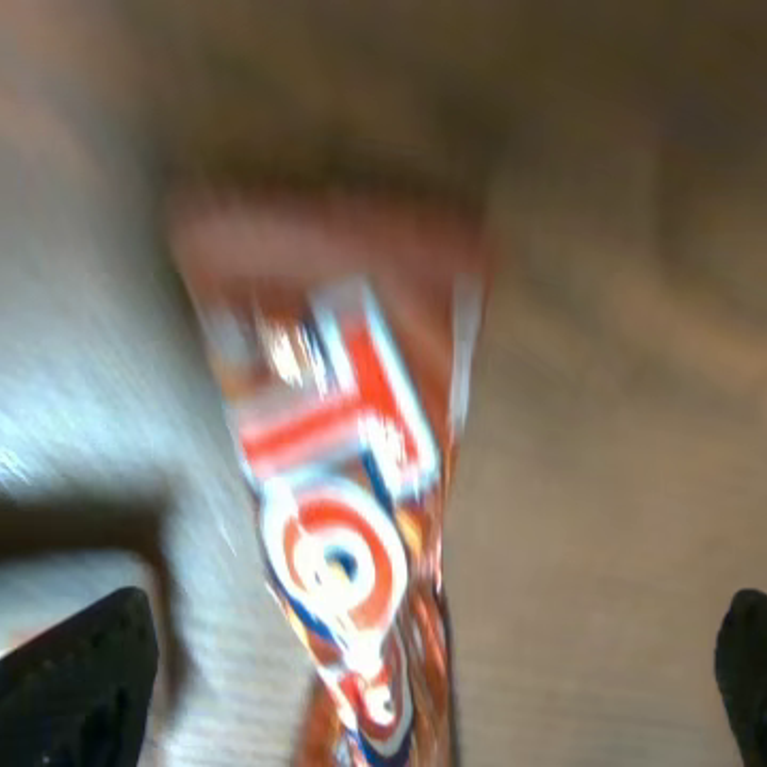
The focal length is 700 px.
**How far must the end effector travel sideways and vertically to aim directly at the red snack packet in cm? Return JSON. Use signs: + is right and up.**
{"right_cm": -1.7, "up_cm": 3.4}

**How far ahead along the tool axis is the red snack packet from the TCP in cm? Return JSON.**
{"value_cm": 4.9}

